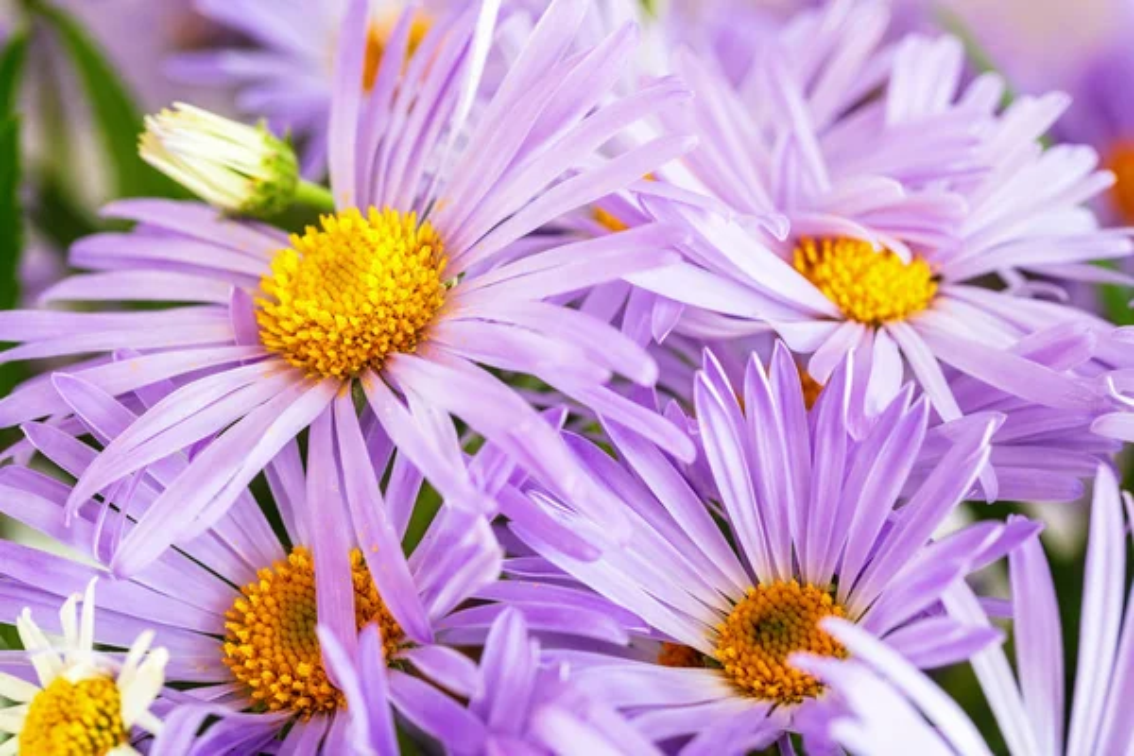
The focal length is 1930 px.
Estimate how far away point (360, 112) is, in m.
0.149
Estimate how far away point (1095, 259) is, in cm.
14.7
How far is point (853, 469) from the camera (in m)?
0.124
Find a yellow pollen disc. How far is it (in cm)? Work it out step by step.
Pixel: (352, 292)
Edges: (265, 344), (439, 240)
Span in the image = sqrt((439 - 265)^2 + (344 - 240)^2) = 203 px
Physical span ≈ 1.4 cm
Depth = focal length * physical span / span in the image = 1930 * 1.4 / 203 = 13.3 cm
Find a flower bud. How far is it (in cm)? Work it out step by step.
Pixel: (222, 159)
Edges: (146, 127), (295, 191)
Span in the image = sqrt((295 - 146)^2 + (191 - 127)^2) = 162 px
Physical span ≈ 1.2 cm
Depth = focal length * physical span / span in the image = 1930 * 1.2 / 162 = 14.3 cm
